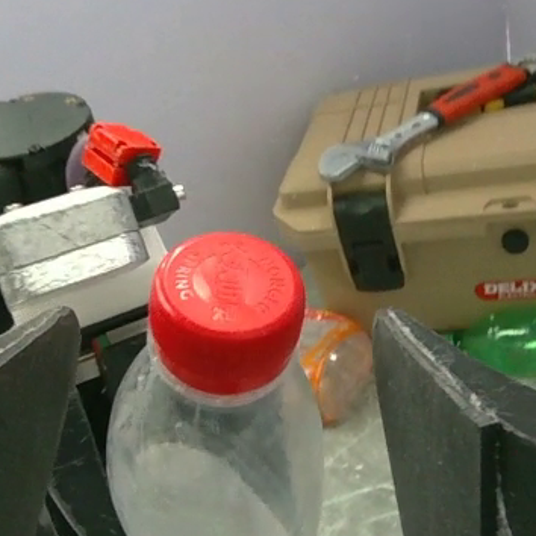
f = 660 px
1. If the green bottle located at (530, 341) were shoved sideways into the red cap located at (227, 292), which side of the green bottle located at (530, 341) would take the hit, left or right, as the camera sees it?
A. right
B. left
B
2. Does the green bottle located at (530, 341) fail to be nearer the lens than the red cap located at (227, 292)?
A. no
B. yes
B
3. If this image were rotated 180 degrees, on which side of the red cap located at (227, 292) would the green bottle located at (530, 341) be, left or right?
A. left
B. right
A
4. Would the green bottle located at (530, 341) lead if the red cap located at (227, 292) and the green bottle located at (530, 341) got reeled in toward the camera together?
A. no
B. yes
A
